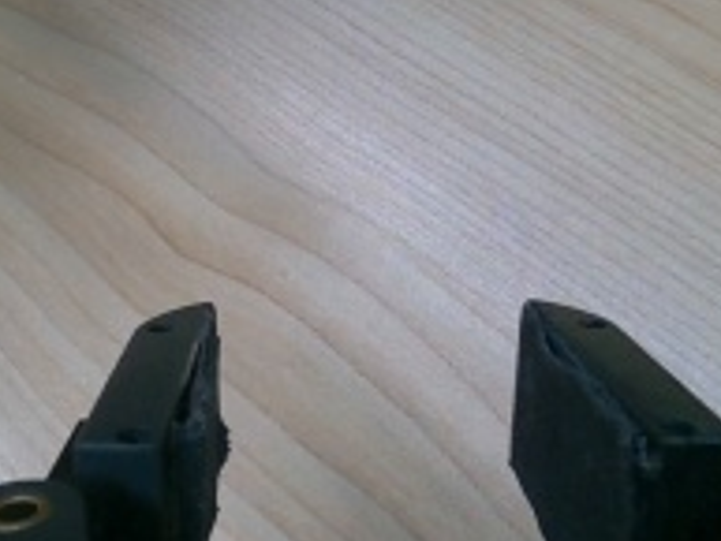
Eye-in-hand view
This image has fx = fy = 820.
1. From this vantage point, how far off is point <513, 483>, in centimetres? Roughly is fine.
15
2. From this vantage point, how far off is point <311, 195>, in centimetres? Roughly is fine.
18
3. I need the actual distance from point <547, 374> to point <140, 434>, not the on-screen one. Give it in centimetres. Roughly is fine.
5
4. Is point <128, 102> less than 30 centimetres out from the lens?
yes
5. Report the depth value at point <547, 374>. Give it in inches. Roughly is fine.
4
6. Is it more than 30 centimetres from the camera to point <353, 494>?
no
